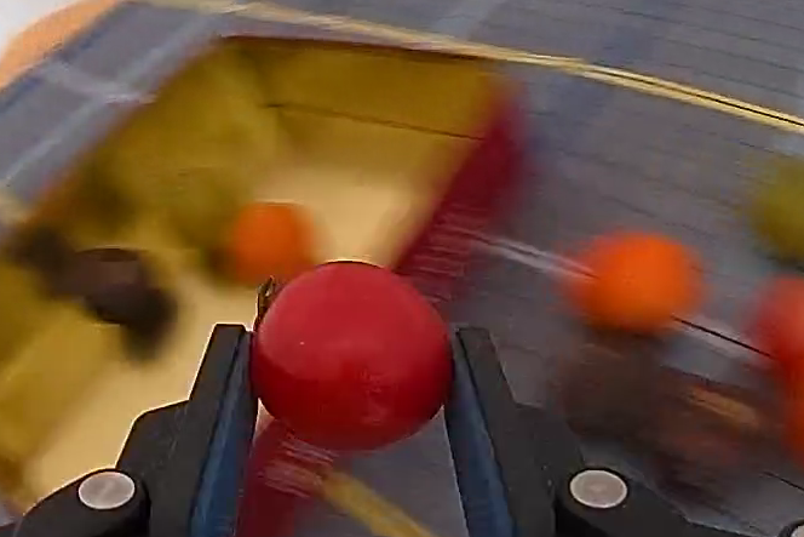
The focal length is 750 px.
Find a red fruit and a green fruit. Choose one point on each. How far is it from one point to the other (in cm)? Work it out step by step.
Red fruit: at (349, 348), depth ≈ 10.6 cm
Green fruit: at (799, 211), depth ≈ 21.3 cm
Difference in the image plane ≈ 14.9 cm
Depth difference = 21.3 − 10.6 = 10.7 cm
Straight-line distance = √(difference in the image plane² + depth difference²) = √(14.9² + 10.7²) = 18.3 cm
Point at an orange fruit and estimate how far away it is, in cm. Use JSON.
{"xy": [638, 283], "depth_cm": 21.0}
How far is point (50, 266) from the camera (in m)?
0.33
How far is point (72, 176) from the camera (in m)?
0.34
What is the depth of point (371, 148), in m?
0.35
